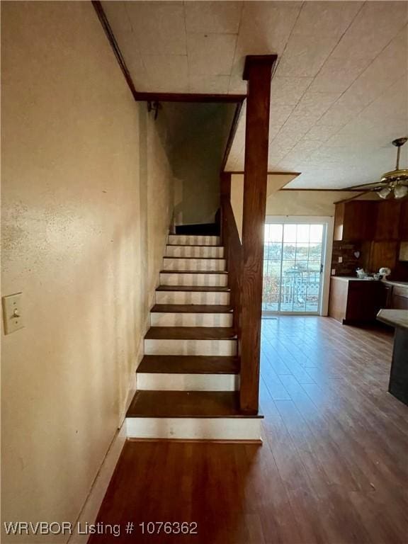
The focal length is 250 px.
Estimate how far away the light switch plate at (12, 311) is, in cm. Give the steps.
Edge pixels: (11, 294), (13, 332)
Real size ≈ 11.5 cm
Size in pixels = sqrt((13 - 11)^2 + (332 - 294)^2) = 38 px
Depth = focal length * real size / size in pixels = 250 * 11.5 / 38 = 75.7 cm
